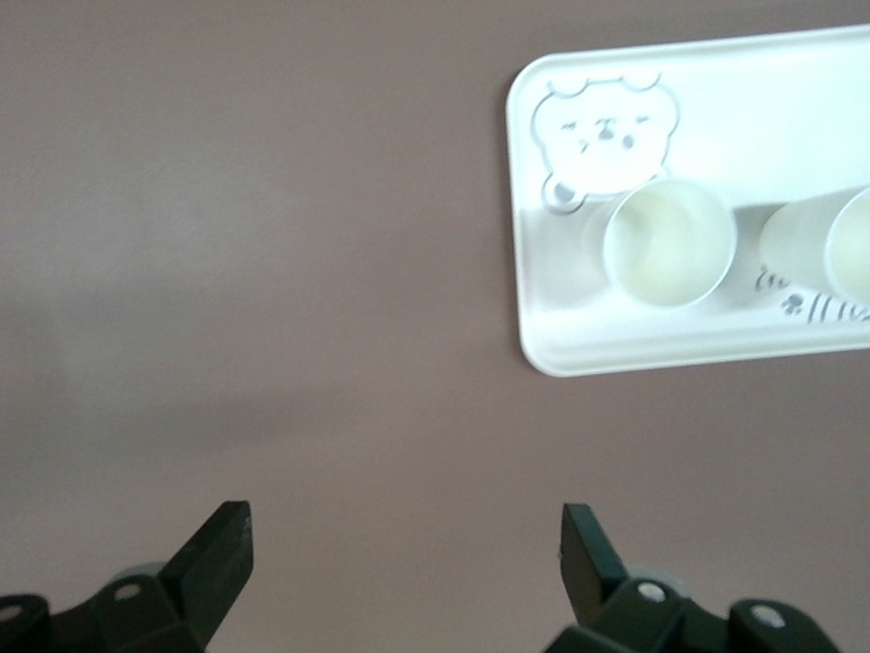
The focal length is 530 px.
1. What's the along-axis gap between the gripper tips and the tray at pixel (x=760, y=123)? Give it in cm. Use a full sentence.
The gripper's remaining advance to be level with the tray at pixel (x=760, y=123) is 21.9 centimetres.
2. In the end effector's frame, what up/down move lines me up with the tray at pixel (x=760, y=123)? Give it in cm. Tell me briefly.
Shift 19.0 centimetres up.
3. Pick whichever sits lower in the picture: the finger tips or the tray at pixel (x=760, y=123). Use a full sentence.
The finger tips are lower in the picture.
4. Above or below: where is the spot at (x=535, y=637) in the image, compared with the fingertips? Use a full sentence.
In the image, the spot at (x=535, y=637) is below the fingertips.
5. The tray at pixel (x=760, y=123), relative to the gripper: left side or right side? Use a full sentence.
In this image, the tray at pixel (x=760, y=123) sits on the gripper's right.
